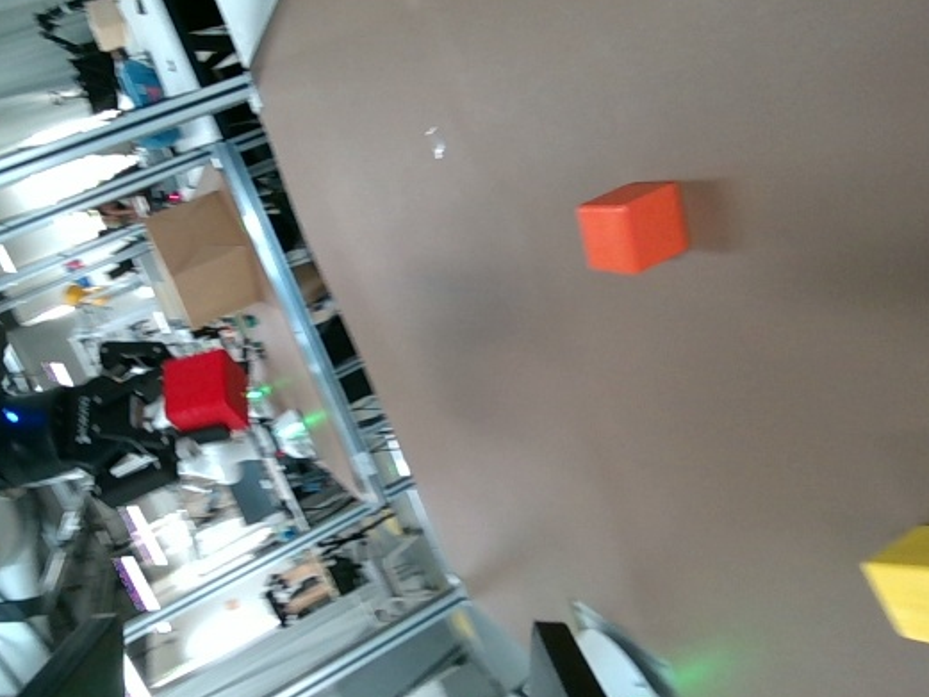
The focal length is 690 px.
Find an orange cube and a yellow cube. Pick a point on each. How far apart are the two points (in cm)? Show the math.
Orange cube: at (633, 227), depth ≈ 45.7 cm
Yellow cube: at (906, 571), depth ≈ 37.6 cm
Offset in the image plane ≈ 24.0 cm
Depth offset = 45.7 - 37.6 = 8.1 cm
Straight-line distance = √(offset in the image plane² + depth offset²) = √(24.0² + 8.1²) = 25.3 cm
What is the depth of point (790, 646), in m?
0.57
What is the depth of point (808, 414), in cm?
44.8
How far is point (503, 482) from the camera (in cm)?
100.7
